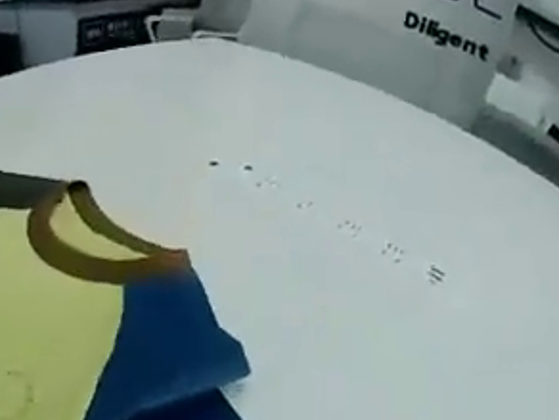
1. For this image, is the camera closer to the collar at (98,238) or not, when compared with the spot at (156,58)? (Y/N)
Y
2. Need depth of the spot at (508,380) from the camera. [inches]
9.6 in
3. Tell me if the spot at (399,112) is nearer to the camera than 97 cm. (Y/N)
Y
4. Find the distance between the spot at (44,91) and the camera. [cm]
50.3 cm
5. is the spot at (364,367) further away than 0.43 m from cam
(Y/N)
N
